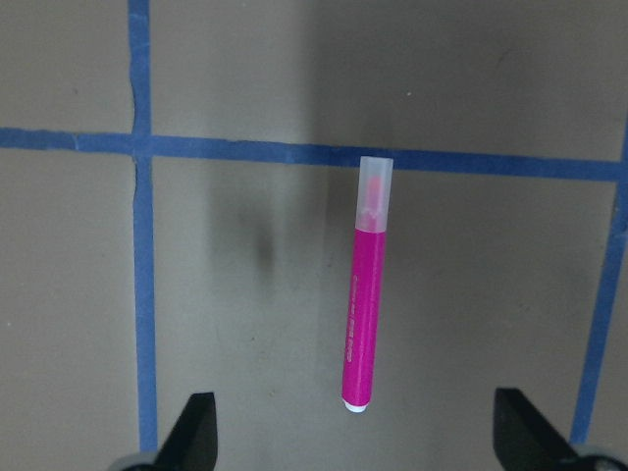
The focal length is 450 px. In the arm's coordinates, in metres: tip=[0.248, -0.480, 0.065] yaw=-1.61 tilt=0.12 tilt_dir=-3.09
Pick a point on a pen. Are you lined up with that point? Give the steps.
Pen: at (363, 315)
Spot straight below the gripper: (339, 320)
Gap right in the picture ≈ 0.011 m
Gap up in the picture ≈ 0.007 m
Picture right, in the arm's axes = (cos(yaw), sin(yaw)) = (cos(-1.61), sin(-1.61)) = (-0.039, -0.999)
Picture up, in the arm's axes = (-sin(yaw), cos(yaw)) = (0.999, -0.039)
Move = gap right * picture right + gap up * picture up = 0.011 * (-0.039, -0.999) + 0.007 * (0.999, -0.039) = (0.007, -0.011) m
Goal = tip + move = (0.248, -0.480) + (0.007, -0.011) = (0.255, -0.491) m
Length of the move = sqrt(0.007^2 + (-0.011)^2) = 0.013 m
Lined up (within 0.02 m)? 0.013 < 0.02, so yes
